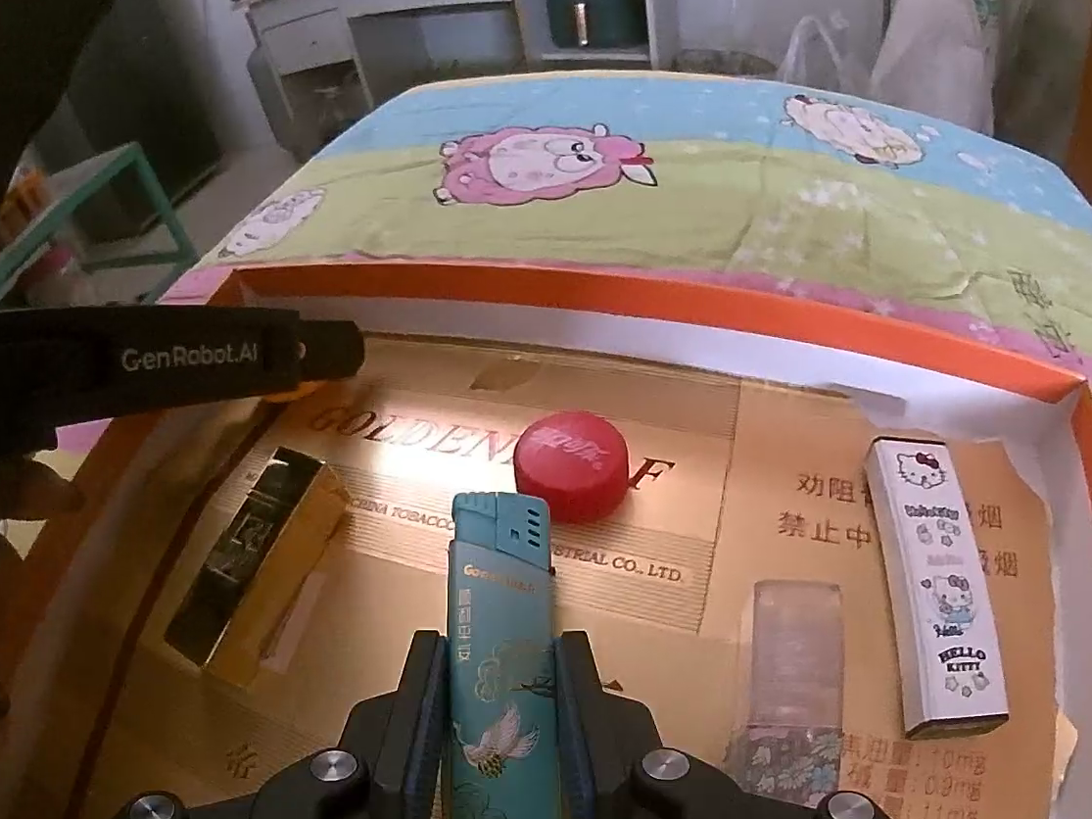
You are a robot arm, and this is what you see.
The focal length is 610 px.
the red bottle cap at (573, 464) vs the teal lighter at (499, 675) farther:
red bottle cap
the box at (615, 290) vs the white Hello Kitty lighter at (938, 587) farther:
box
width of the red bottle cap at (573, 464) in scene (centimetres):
3
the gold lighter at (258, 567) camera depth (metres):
0.14
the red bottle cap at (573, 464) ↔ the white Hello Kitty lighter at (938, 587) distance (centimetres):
10
